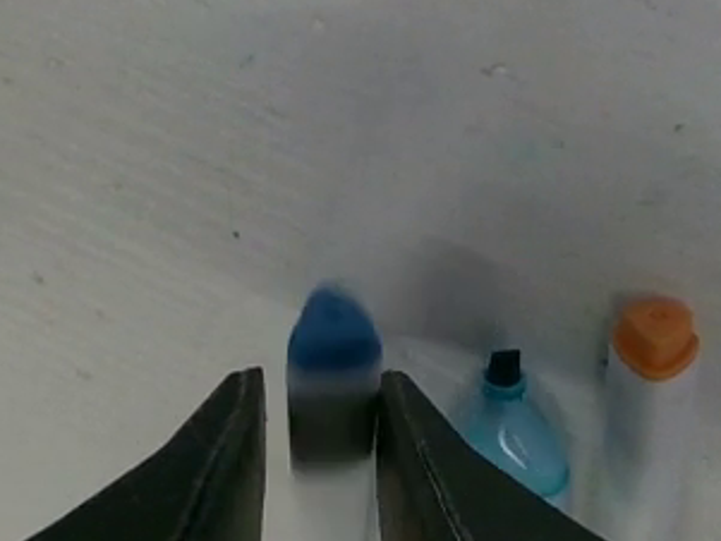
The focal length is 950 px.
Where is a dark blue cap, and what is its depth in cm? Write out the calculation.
Pixel: (336, 338)
Edge pixels: (293, 329), (374, 329)
Size in pixels = 374 - 293 = 81 px
Physical size ~ 1.3 cm
Depth = focal length * physical size / size in pixels = 950 * 1.3 / 81 = 15.2 cm
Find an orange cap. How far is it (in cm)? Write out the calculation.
Pixel: (655, 338)
Edge pixels: (612, 338), (698, 338)
Size in pixels = 698 - 612 = 86 px
Physical size ~ 1.3 cm
Depth = focal length * physical size / size in pixels = 950 * 1.3 / 86 = 14.4 cm
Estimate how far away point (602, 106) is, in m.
0.13
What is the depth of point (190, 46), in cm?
14.9
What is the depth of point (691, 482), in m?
0.16
